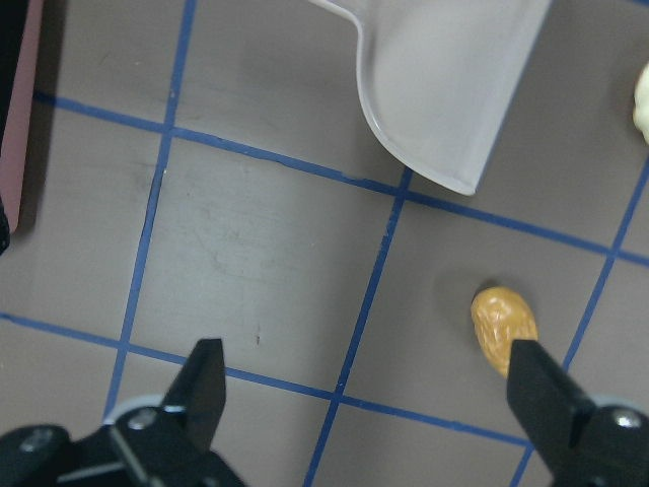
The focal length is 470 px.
dist the surface at (34, 195) to the surface at (248, 187) ... 20.9 centimetres
the surface at (150, 197) distance from the surface at (349, 266) ... 21.1 centimetres
range to the surface at (248, 187) ... 47.0 centimetres
